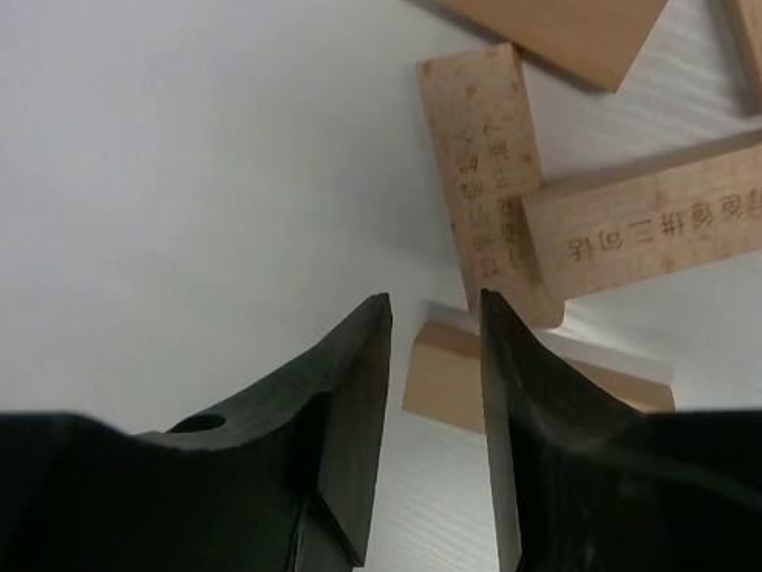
**Question:** Which edge of the photo, right or left, is the light-tan wood block located at 557,0 nearer to?
**Answer:** right

**Question:** With y pointing up, when moving the mouse from the light-tan wood block located at 557,0 to the long block located at 475,99, is the vertical offset positive or negative?
**Answer:** negative

